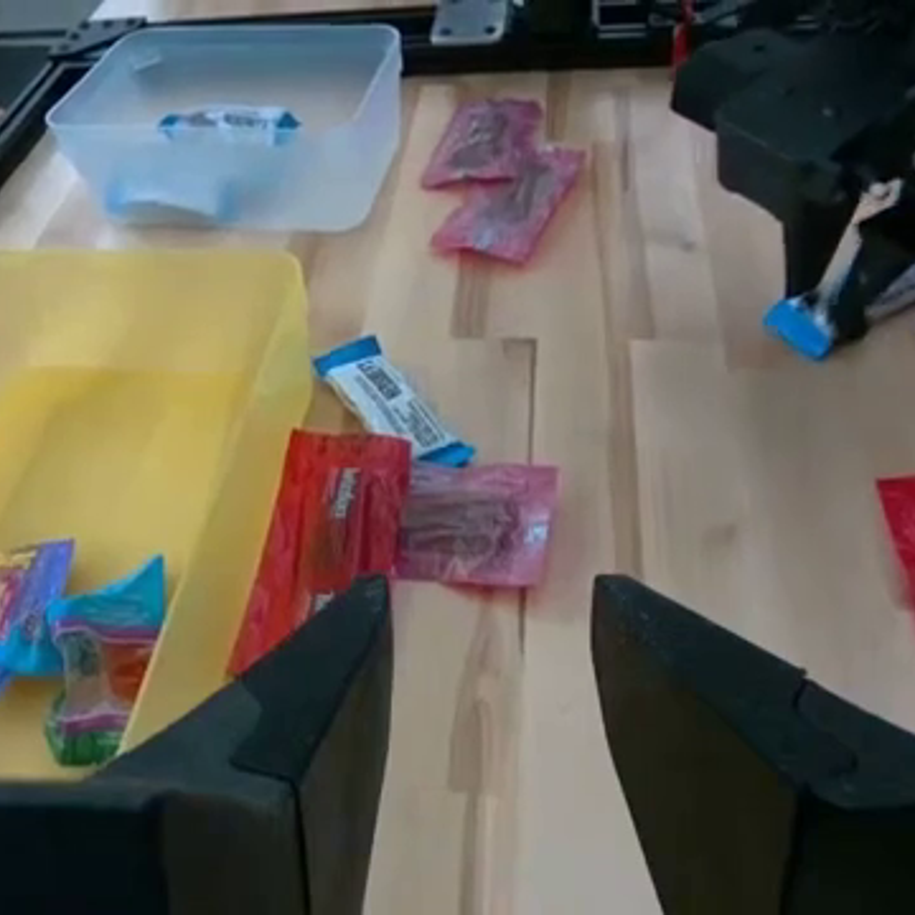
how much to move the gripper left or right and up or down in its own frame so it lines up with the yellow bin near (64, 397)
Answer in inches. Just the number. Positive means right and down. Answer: (-7.3, 2.0)
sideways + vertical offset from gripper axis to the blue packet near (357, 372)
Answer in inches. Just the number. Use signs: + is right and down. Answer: (-1.6, 1.3)
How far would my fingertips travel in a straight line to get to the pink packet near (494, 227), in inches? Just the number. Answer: 14.7
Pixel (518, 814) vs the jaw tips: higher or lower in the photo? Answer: lower
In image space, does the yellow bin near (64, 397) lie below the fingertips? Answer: no
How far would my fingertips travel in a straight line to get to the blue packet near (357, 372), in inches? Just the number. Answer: 11.0
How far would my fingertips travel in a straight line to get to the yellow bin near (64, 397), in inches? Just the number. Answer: 13.8
